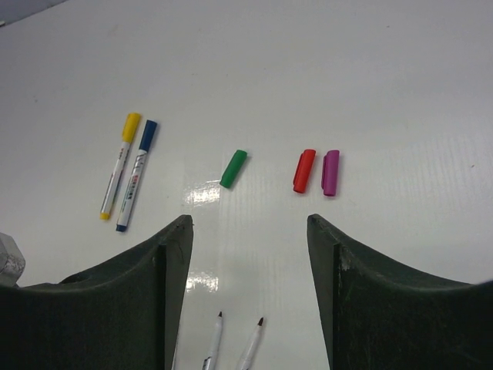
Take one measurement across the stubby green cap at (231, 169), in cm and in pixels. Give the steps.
Real size ~ 4.2 cm
Opposite edges: (223, 186), (243, 150)
Size in the image = sqrt((243 - 223)**2 + (186 - 150)**2) = 41 px
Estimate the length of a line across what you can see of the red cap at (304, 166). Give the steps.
Real size ~ 4.2 cm
Opposite edges: (297, 192), (309, 149)
Size in the image = sqrt((309 - 297)**2 + (192 - 149)**2) = 45 px
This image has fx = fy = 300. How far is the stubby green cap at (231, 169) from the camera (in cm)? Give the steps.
Depth = focal length * real size / size in the image = 300 * 4.2 / 41 = 30.7 cm
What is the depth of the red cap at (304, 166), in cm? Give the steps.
Depth = focal length * real size / size in the image = 300 * 4.2 / 45 = 28.0 cm
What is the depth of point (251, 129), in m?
0.326
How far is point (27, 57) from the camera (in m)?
0.551
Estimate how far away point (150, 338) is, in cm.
8.7
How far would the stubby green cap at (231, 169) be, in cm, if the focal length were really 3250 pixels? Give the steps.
Depth = focal length * real size / size in the image = 3250 * 4.2 / 41 = 332.9 cm
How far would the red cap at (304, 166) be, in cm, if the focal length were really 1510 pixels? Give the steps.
Depth = focal length * real size / size in the image = 1510 * 4.2 / 45 = 140.9 cm
